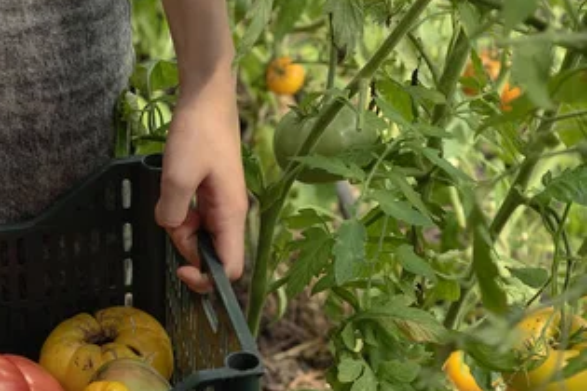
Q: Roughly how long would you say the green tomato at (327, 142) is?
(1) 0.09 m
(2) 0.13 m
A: 1
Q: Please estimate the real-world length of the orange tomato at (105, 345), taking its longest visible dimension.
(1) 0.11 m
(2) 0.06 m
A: 1
